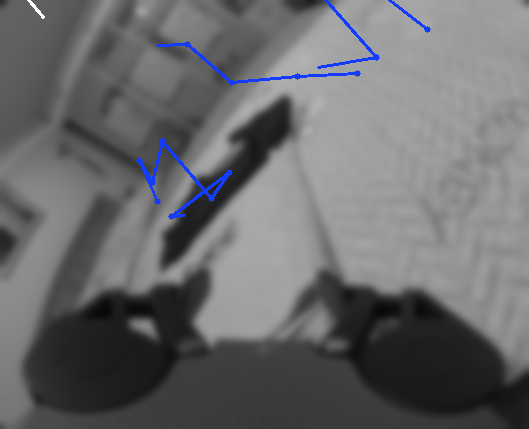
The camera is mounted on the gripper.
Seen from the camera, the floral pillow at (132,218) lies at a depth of one thousand four hundred ninety-two millimetres.
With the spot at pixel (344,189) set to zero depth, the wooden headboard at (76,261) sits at one thousand one hundred eighty-four millimetres.
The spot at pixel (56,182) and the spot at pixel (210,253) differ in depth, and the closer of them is the spot at pixel (210,253).
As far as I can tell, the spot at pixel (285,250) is two hundred forty-one millimetres from the camera.
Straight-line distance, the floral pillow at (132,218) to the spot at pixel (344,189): one thousand five hundred ninety-two millimetres.
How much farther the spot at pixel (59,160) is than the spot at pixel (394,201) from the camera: one thousand seven hundred three millimetres.
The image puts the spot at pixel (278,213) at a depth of two hundred eighty-two millimetres.
